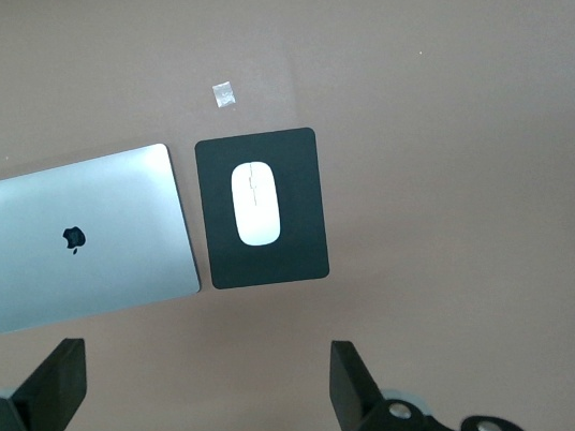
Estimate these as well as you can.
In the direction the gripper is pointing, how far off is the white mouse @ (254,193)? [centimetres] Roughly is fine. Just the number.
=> 41
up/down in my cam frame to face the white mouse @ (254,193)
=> up
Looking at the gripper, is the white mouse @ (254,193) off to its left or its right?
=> right
